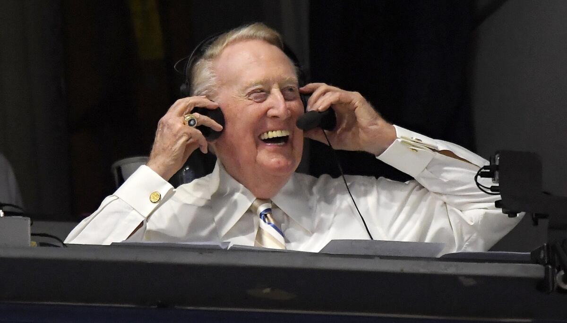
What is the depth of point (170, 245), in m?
5.426
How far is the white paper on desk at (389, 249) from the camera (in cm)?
544.8
